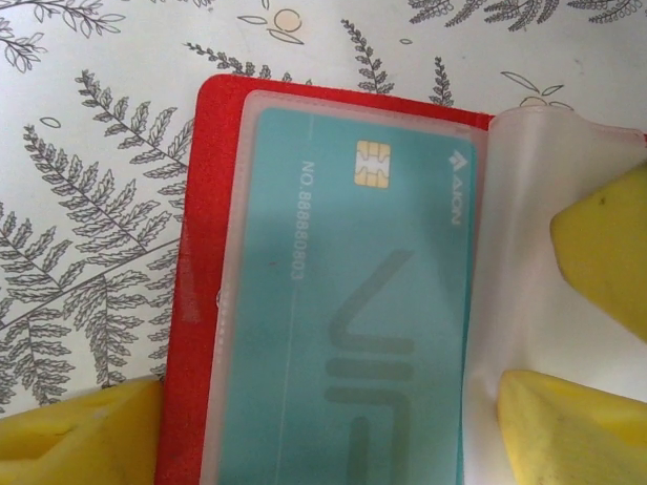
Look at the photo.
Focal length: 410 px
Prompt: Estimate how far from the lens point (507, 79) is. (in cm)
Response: About 12 cm.

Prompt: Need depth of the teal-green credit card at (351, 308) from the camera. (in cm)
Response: About 9 cm.

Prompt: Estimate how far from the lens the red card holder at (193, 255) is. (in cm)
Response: About 10 cm.

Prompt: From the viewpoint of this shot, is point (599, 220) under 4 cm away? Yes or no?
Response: No.

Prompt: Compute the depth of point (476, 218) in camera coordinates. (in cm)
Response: About 10 cm.

